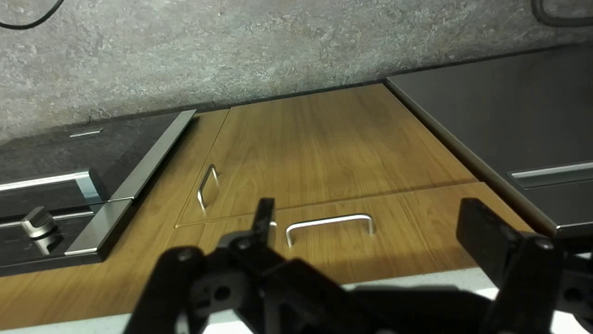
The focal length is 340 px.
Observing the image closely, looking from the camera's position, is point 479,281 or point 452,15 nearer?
point 479,281

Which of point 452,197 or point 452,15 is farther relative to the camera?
point 452,15

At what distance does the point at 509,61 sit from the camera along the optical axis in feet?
2.90

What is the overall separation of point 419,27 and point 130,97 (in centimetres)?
92.4

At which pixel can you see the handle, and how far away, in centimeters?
[328, 220], 41.1 centimeters

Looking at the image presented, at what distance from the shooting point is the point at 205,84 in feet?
3.60

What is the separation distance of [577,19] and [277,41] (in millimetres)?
865

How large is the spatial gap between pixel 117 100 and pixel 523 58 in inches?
47.47

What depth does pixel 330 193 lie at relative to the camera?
1.658 feet

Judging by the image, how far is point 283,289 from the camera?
88 millimetres

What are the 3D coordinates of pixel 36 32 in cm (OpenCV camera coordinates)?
(-77.7, -40.3, 101.2)

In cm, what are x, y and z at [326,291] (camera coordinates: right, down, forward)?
(0.7, 3.1, 8.7)

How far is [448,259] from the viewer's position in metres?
0.35

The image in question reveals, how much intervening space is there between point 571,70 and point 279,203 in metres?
0.73

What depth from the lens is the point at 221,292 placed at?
0.12 metres

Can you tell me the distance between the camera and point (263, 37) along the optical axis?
1.02 m

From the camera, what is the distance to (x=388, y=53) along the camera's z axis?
1.02m

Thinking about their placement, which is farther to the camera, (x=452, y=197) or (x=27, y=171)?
(x=27, y=171)
